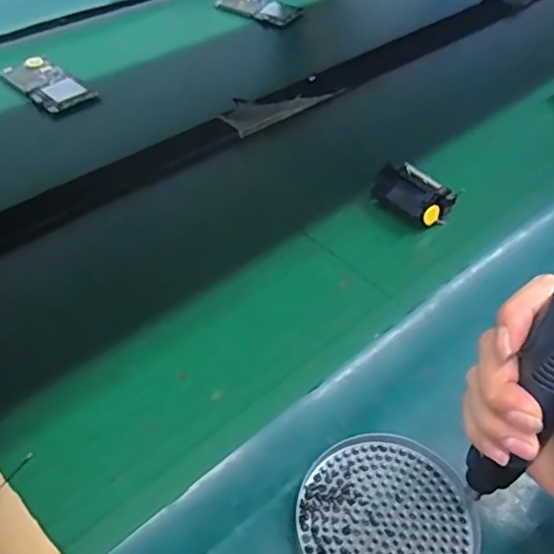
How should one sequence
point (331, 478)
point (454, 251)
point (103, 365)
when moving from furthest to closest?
1. point (454, 251)
2. point (103, 365)
3. point (331, 478)

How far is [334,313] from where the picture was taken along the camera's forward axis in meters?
0.49

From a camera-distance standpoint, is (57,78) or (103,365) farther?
(57,78)

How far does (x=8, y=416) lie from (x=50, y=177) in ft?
0.90

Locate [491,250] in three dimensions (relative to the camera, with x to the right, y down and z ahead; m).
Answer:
(0.200, -0.024, 0.536)

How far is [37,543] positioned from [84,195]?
1.135 ft

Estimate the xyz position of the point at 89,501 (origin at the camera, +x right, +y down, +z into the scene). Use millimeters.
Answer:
(-123, 149, 382)

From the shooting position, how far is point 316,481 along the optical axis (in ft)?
1.22

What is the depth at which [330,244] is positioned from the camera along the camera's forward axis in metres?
0.55

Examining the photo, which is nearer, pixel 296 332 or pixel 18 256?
pixel 296 332

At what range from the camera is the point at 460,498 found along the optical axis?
1.209 feet

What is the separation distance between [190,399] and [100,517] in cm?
10.6

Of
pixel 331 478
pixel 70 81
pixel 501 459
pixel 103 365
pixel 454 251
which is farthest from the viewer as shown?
pixel 70 81

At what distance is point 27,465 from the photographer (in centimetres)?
39.6

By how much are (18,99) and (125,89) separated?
120mm

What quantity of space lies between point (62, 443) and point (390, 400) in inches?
9.40

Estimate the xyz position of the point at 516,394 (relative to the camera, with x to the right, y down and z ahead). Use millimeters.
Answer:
(118, 58, 276)

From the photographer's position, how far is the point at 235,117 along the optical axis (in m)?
0.67

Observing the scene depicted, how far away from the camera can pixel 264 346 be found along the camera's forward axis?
0.47 meters

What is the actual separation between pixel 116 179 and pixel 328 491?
0.39 metres

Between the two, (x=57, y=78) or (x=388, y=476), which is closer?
(x=388, y=476)

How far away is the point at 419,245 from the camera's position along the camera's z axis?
55.6 cm

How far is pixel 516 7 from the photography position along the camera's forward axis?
0.95 meters
